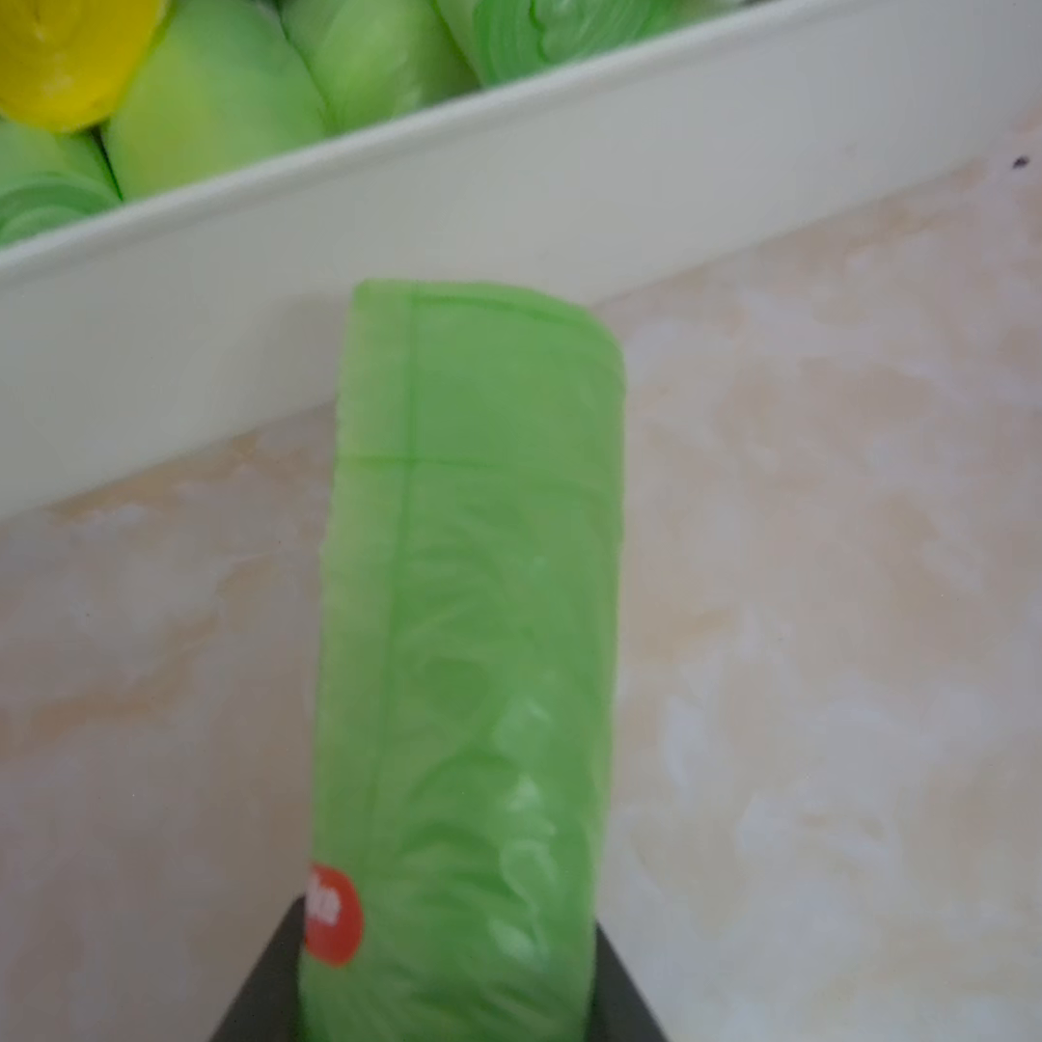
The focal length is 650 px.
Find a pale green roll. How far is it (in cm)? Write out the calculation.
Pixel: (221, 102)
Endpoints: (119, 107), (292, 48)
Size in pixels = sqrt((292 - 119)^2 + (107 - 48)^2) = 183 px
Actual size ≈ 4.0 cm
Depth = focal length * actual size / size in pixels = 650 * 4.0 / 183 = 14.2 cm
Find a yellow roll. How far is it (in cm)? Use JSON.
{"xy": [41, 46], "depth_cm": 12.7}
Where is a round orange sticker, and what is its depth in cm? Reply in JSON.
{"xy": [331, 903], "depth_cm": 7.1}
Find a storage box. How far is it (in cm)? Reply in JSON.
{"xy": [67, 360], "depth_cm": 11.2}
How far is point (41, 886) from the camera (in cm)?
13.9
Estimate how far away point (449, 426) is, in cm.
7.4
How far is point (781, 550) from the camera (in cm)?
15.5
